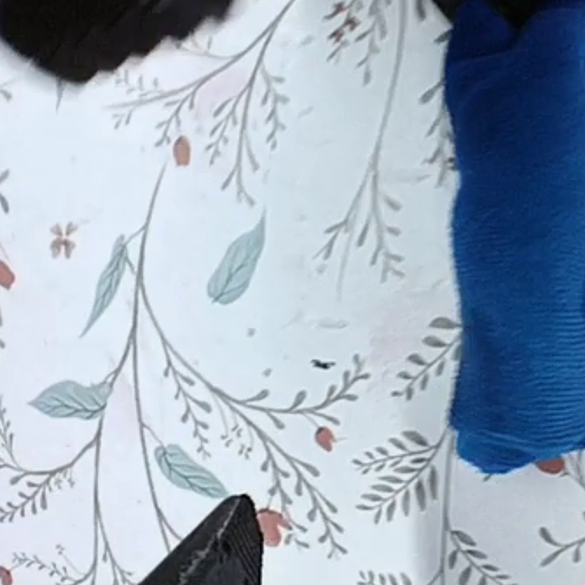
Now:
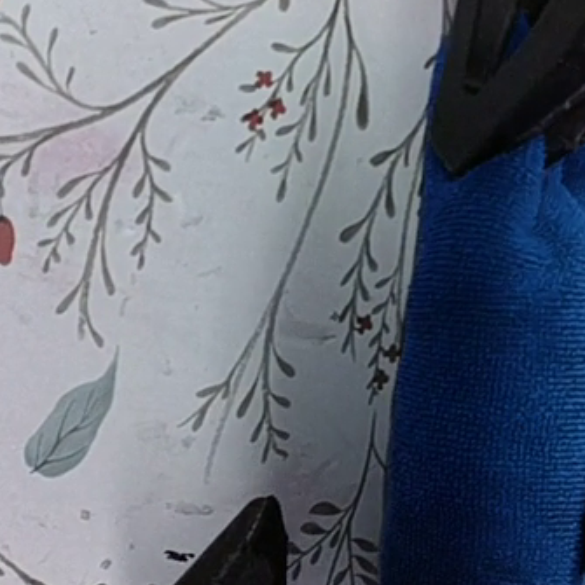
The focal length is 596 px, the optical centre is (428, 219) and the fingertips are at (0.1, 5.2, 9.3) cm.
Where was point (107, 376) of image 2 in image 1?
[259, 226]
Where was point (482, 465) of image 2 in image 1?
[494, 237]
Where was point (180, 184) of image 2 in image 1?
[293, 89]
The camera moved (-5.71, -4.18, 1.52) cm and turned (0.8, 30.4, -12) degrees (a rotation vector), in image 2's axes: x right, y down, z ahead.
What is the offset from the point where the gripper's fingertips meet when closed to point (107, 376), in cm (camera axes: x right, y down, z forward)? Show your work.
Same point in image 1: (259, 226)
Lens distortion: too large to triangulate
Depth ≈ 9.4 cm
Right of the camera ≈ -5.8 cm
Down from the camera ≈ 2.8 cm
From the fingertips = (right, down, depth) - fingertips = (-5.8, 2.8, 9.4) - (0.1, 5.2, 9.3) = (-5.9, -2.4, 0.1) cm
If I closed now, would that point be between the fingertips? no
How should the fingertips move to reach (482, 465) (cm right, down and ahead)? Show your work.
Same point in image 1: (494, 237)
Lens distortion: large, but it has little effect on this depth
With the camera's turn undone = (494, 237) rotated by (-0.8, -30.4, 12) degrees = (157, 226)
Disparity in x = 157 - 482 = -325 px
Pixels from centre = 157 - 428 = -271 px
Depth = (focal length · move right - pixels from centre · move ahead) / disparity = (596 · (-5.71) - (-271) · 1.52) / (-325) = (-3403.16 - (-411.92)) / (-325) = -2991.24 / (-325) = 9.2 cm
Right of the camera ≈ 0.9 cm
Down from the camera ≈ 4.0 cm
From the fingertips = (right, down, depth) - fingertips = (0.9, 4.0, 9.2) - (0.1, 5.2, 9.3) = (0.8, -1.2, -0.1) cm
If I closed now, would that point be between the fingertips? maybe
